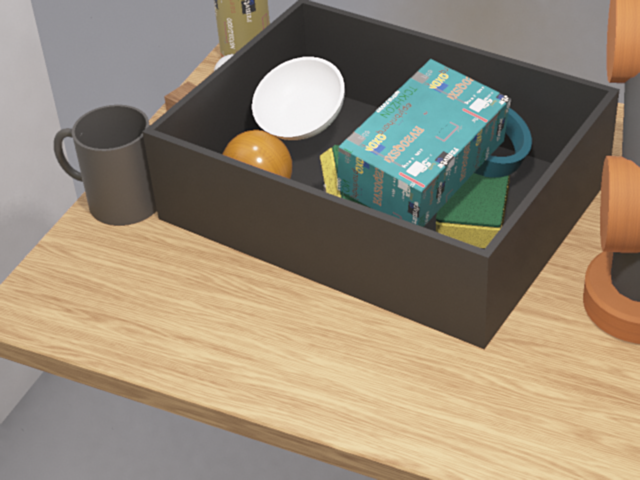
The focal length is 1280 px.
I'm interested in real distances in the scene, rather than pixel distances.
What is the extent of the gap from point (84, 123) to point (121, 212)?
0.104m

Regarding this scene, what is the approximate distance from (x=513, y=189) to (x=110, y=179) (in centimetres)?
43.8

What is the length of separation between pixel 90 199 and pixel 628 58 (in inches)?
23.43

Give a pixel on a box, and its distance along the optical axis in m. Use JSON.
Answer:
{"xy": [422, 144], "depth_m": 1.251}

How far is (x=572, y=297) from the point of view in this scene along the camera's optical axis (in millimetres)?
1282

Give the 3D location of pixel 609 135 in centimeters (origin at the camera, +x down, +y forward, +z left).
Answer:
(-11.1, 136.3, -30.8)

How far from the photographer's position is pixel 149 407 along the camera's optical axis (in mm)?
2055

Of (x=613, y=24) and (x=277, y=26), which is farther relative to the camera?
(x=277, y=26)

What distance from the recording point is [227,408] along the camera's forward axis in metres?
1.197

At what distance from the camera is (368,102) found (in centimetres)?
154.2

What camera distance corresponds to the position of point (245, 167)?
50.19 inches

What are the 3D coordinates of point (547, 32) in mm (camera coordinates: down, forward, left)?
(-456, 2812, -500)

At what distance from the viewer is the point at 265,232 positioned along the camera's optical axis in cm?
131.6

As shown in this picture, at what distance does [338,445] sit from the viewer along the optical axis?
115.6cm

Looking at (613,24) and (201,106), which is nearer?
(613,24)

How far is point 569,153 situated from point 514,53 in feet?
5.046

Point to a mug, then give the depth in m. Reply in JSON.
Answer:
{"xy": [112, 169], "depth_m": 1.352}

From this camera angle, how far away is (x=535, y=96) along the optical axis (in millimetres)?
1396

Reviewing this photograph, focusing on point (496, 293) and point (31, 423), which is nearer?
point (496, 293)
